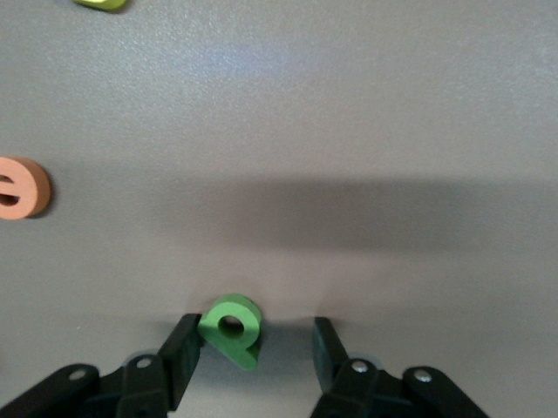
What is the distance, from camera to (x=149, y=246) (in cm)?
14.6

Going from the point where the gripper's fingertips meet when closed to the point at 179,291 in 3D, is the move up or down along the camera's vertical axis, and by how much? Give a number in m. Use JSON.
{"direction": "up", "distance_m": 0.024}

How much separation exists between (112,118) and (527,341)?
0.202 m

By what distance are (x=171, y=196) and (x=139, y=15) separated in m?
0.070

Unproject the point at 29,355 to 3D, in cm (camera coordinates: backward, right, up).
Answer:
(-16.0, -12.0, -7.0)

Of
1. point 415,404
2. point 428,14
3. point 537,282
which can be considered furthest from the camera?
point 537,282

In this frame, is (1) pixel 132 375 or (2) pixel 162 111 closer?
(1) pixel 132 375

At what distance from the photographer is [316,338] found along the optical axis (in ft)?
0.456

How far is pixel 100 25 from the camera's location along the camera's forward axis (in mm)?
128

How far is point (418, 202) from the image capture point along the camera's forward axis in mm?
138

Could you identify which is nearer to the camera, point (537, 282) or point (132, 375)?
point (132, 375)

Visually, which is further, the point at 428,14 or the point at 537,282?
the point at 537,282

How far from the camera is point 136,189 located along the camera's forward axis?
141mm

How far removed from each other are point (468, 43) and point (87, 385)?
175 mm

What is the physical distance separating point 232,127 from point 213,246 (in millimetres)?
50

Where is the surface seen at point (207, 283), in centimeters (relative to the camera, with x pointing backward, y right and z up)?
(-14.9, -3.2, -3.2)

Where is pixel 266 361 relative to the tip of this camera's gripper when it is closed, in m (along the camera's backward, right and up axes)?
(0.007, 0.004, -0.011)

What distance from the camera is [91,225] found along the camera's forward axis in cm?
14.5

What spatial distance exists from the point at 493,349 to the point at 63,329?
0.198 m

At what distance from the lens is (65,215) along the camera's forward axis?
0.144 meters

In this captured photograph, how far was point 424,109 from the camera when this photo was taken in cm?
13.0

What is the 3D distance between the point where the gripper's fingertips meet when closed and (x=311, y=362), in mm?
28

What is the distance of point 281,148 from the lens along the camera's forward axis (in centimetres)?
13.5

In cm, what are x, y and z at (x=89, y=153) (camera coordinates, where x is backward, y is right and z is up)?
(-13.8, -7.9, 2.3)

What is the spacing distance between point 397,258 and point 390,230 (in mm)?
13

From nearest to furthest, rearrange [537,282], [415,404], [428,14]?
1. [415,404]
2. [428,14]
3. [537,282]

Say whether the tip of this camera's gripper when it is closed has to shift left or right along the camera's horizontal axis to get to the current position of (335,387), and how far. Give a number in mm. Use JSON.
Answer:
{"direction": "right", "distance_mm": 27}
